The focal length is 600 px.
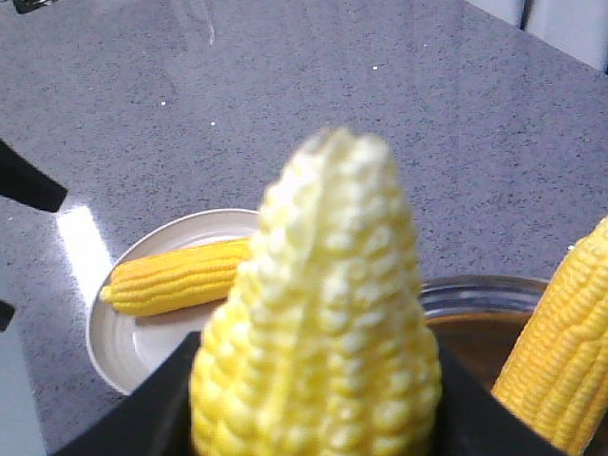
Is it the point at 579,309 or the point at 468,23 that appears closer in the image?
the point at 579,309

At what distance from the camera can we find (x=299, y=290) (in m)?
0.077

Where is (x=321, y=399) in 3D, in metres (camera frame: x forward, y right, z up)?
(0.079, 0.002, -0.023)

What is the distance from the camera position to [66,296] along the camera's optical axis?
1.876 feet

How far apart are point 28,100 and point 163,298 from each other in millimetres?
492

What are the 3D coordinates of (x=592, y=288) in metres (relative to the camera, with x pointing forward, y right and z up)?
(0.261, 0.126, -0.027)

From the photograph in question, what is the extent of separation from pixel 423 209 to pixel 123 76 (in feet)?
1.616

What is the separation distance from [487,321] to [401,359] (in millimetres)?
257

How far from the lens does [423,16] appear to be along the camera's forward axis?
80.7 cm

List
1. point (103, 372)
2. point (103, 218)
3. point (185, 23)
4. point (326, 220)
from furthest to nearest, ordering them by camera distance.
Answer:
point (185, 23), point (103, 218), point (103, 372), point (326, 220)

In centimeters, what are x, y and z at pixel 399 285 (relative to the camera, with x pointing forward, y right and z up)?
(8.0, 1.3, -0.8)

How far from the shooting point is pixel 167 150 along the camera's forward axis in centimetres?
70.1

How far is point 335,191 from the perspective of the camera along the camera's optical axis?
0.076 meters

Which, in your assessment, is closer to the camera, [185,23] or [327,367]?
[327,367]

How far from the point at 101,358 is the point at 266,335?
44.6 cm

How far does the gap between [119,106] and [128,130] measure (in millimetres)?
62

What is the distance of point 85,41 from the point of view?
93.6cm

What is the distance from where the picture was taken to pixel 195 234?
1.868 feet

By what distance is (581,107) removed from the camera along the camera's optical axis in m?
0.622

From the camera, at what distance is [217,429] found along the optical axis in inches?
3.24

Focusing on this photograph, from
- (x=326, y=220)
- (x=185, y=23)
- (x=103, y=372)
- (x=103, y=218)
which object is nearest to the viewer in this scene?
(x=326, y=220)

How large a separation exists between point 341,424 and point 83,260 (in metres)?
0.566

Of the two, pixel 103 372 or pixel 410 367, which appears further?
pixel 103 372
